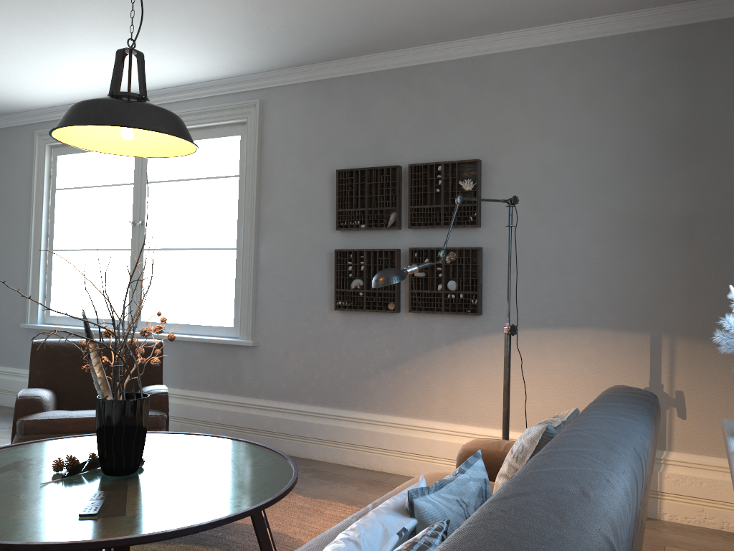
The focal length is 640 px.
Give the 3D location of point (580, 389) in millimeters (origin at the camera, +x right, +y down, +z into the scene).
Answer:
(1211, 668, 3609)

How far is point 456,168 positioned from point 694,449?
6.70 ft

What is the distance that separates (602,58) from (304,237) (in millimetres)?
2222

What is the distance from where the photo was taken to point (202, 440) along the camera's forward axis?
109 inches

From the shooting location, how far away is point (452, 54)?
403cm

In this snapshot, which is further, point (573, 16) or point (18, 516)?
point (573, 16)

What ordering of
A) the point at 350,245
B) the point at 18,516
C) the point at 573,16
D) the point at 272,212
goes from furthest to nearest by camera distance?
the point at 272,212, the point at 350,245, the point at 573,16, the point at 18,516

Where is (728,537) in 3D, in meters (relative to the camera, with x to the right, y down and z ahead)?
(1.78, 1.31, 3.13)

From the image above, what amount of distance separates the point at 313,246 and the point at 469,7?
73.2 inches

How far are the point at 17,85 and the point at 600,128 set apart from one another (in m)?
4.45

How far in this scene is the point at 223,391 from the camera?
15.7ft

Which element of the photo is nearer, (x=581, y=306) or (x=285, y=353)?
(x=581, y=306)

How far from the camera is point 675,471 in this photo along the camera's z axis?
3344 millimetres

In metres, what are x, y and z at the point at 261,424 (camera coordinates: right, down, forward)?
(-0.75, 1.10, 4.56)

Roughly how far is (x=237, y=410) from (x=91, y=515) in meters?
2.89

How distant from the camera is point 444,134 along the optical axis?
160 inches

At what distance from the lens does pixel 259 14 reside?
3676mm

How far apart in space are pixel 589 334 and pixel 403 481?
1.43m

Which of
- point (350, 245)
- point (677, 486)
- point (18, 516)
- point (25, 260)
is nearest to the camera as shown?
point (18, 516)

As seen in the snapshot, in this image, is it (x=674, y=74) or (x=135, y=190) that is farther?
(x=135, y=190)

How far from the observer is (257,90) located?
477cm

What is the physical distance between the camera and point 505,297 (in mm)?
3831

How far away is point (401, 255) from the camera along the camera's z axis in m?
4.16
